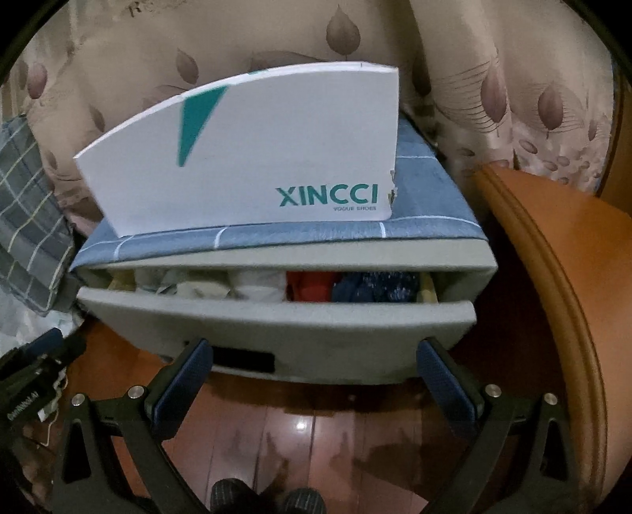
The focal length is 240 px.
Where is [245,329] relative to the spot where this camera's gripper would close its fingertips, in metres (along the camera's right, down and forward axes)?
(-0.055, 0.011, 0.053)

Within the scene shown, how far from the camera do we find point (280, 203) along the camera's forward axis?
176 millimetres

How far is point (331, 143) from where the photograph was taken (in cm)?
13.7

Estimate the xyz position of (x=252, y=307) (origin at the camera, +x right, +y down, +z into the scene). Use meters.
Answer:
(-0.047, 0.029, 0.177)

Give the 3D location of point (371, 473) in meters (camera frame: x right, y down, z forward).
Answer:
(0.120, 0.441, 0.379)

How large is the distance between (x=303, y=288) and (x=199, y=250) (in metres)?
0.099

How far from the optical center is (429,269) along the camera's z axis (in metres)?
0.160

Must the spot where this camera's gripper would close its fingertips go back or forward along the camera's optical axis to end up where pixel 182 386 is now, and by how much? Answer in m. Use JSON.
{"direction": "back", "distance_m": 0.054}

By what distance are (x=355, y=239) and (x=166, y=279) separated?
246mm

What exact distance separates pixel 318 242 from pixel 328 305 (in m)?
0.046

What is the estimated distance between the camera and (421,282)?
0.224 meters

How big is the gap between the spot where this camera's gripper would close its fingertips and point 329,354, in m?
0.087

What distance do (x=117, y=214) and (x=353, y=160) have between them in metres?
0.240

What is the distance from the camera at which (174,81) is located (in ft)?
1.068

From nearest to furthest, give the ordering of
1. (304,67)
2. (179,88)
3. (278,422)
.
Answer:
(304,67)
(179,88)
(278,422)

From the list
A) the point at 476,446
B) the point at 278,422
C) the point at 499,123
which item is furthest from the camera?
the point at 278,422

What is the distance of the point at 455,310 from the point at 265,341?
0.153 meters

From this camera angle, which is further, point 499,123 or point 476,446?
point 499,123

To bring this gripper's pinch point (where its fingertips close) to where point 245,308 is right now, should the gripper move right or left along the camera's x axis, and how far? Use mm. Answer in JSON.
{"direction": "left", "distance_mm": 54}

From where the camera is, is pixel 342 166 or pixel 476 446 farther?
pixel 342 166

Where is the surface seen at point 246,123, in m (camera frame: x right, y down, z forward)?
(-0.043, -0.090, 0.128)

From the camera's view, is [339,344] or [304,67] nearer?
[304,67]

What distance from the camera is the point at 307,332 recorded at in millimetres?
174

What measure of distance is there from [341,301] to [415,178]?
14.4cm

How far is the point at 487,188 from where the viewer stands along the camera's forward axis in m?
0.185

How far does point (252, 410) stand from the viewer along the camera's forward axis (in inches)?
19.58

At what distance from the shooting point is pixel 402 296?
217 mm
